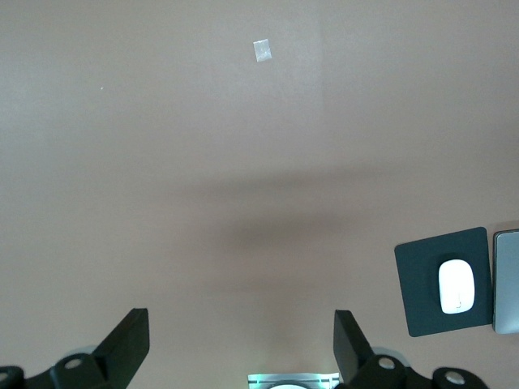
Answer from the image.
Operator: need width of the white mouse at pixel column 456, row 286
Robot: About 60 mm
